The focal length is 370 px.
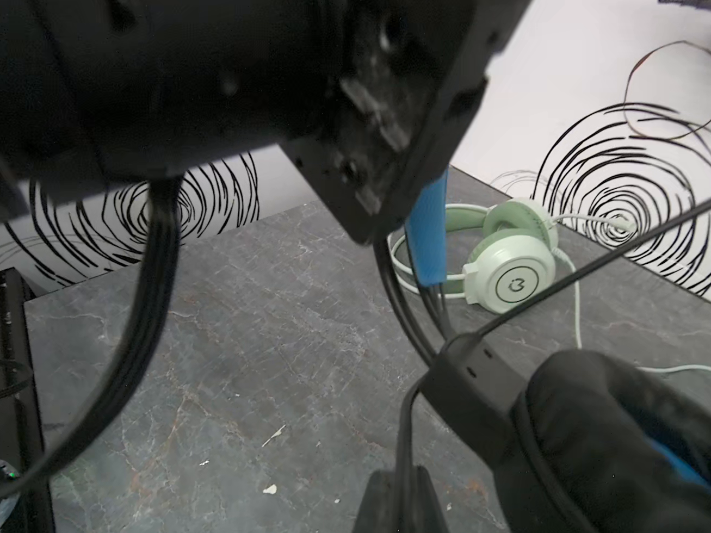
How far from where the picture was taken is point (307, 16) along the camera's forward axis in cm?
7.1

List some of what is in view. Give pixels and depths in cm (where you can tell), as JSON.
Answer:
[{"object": "black cable", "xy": [401, 433]}, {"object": "mint-green headset", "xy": [507, 269], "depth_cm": 39.5}]

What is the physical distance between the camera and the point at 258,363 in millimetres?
404

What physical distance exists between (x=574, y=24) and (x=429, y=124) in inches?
25.77

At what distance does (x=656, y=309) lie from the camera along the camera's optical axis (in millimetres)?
444

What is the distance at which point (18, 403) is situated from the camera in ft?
1.219

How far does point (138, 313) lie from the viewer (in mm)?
84

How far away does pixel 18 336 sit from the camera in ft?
1.439

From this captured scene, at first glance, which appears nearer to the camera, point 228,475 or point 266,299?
point 228,475

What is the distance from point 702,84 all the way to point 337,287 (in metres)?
0.538

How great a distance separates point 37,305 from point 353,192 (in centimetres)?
53.8

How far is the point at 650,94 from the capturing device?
480 millimetres

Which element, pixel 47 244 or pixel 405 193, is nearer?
pixel 405 193

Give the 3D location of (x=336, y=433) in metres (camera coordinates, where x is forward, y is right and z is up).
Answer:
(0.341, -0.016, -0.147)

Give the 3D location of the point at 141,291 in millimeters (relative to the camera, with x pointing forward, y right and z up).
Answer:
(85, -46, -5)

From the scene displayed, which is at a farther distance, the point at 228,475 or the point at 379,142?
the point at 228,475

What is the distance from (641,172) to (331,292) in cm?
49.8

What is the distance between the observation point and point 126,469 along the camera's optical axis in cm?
32.8
